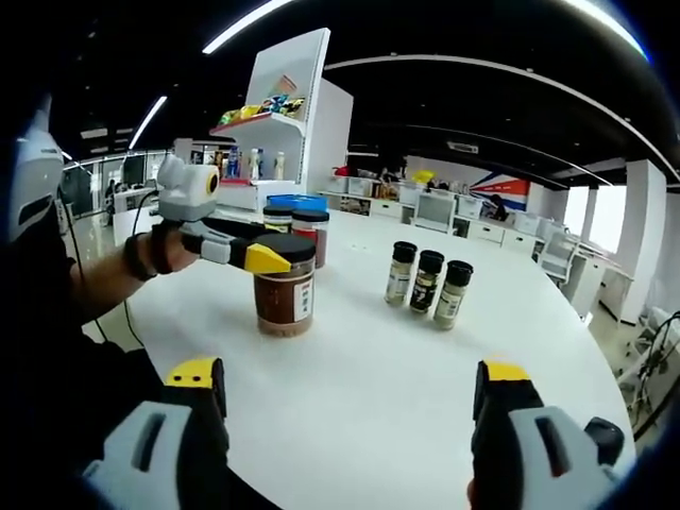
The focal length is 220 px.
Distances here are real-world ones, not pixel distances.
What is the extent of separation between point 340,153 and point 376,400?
3737 mm

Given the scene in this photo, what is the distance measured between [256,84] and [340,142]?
2235 millimetres

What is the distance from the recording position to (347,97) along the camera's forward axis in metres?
3.182

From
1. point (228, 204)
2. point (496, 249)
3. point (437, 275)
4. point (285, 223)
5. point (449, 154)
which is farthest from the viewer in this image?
point (449, 154)

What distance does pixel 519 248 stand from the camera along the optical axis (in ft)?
6.280

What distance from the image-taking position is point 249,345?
249 mm

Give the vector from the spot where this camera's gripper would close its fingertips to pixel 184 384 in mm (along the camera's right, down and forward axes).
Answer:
(-83, 0, -63)

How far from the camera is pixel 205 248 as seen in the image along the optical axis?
0.186 metres

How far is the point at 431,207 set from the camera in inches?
91.19

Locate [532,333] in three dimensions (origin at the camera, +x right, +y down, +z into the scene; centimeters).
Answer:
(35.0, 15.0, 30.7)

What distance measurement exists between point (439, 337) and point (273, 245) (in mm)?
268

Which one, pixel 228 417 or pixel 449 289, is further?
pixel 449 289

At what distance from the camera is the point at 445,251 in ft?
2.510

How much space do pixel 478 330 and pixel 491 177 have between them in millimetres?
6968

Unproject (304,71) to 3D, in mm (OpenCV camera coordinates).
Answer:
(-309, -1215, 1085)

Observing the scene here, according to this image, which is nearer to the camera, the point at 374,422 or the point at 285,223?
the point at 374,422

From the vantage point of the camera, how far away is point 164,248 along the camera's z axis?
196mm

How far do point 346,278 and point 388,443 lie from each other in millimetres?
350

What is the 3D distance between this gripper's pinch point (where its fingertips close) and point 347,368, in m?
0.138

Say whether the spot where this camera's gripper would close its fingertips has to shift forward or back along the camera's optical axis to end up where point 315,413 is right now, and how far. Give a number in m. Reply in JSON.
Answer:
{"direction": "forward", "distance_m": 0.047}

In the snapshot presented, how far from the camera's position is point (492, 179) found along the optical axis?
18.002 feet

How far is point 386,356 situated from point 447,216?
2295mm

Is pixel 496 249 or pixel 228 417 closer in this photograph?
pixel 228 417

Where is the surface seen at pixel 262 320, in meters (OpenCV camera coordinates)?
(-0.117, 0.086, 0.272)

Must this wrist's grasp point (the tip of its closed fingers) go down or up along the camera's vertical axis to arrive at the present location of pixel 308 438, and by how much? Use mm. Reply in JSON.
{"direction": "down", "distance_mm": 107}

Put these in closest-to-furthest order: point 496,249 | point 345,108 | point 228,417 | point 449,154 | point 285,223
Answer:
1. point 228,417
2. point 285,223
3. point 496,249
4. point 345,108
5. point 449,154

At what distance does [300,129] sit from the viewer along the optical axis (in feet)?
3.792
